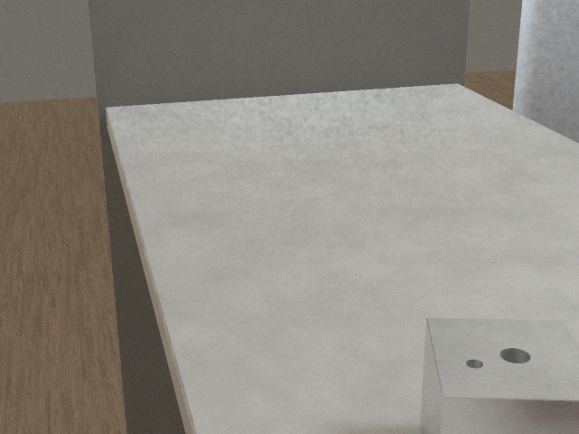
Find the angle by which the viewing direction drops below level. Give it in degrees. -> 21 degrees.
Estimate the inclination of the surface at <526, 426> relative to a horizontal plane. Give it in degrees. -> 90 degrees.
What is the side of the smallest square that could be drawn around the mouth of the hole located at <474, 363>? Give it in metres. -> 0.01 meters.
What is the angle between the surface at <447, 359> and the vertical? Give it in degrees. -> 90 degrees.
